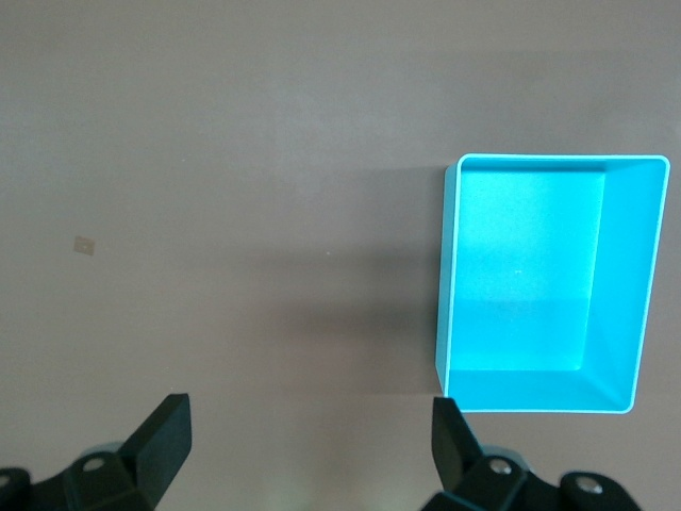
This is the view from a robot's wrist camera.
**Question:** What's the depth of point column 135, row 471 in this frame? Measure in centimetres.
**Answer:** roughly 11.3 cm

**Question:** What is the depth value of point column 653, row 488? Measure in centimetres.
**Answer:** roughly 64.7 cm

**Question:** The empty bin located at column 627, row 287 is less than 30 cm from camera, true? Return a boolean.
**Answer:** false

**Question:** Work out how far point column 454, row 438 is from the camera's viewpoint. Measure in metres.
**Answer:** roughly 0.119 m

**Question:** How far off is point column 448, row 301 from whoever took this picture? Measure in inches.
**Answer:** roughly 20.0 in

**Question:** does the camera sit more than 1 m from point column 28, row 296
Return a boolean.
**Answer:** false

